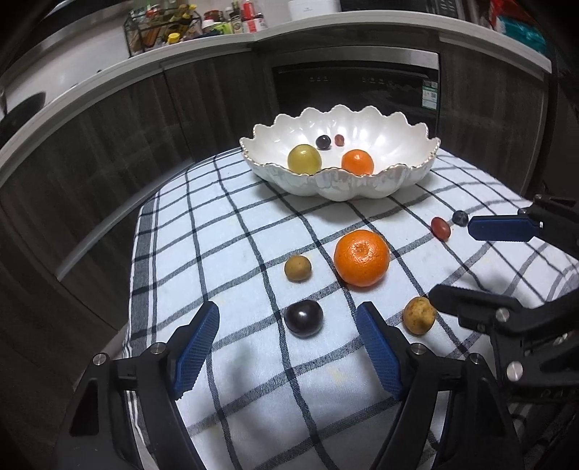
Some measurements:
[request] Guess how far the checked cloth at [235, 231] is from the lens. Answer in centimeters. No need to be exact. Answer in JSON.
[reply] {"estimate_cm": 25}
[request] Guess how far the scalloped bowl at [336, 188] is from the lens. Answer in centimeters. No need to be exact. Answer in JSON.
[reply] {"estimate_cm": 21}
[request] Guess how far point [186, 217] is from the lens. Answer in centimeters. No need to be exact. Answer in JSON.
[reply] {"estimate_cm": 29}
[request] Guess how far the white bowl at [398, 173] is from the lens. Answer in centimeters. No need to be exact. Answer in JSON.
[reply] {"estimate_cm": 19}
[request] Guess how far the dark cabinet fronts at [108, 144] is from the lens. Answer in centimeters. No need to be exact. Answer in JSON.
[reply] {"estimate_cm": 40}
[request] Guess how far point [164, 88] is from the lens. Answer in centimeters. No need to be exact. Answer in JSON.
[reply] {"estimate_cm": 45}
